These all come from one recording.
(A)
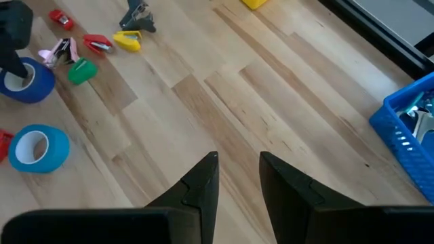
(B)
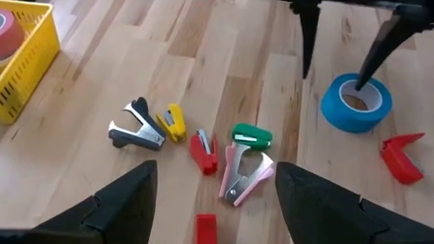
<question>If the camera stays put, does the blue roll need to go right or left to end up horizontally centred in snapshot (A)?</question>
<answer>Right.</answer>
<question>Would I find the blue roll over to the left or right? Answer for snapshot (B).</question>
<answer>Right.</answer>
